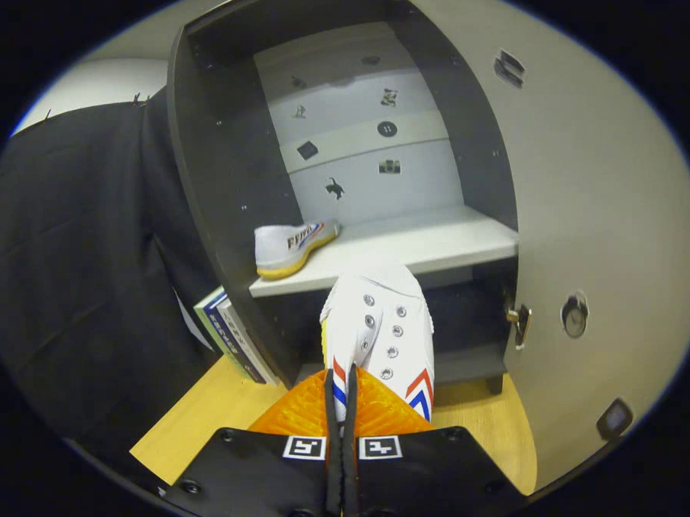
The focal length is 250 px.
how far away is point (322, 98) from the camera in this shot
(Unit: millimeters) About 417 millimeters.
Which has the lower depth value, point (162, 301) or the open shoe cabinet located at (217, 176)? The open shoe cabinet located at (217, 176) is in front.
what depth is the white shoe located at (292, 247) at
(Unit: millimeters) 294 millimeters or so.
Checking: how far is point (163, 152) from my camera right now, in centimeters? Roughly 66.1 centimeters from the viewpoint.
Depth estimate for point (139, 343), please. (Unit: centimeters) About 61.6 centimeters from the camera.
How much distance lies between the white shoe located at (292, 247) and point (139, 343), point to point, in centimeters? My estimate is 82.2 centimeters.
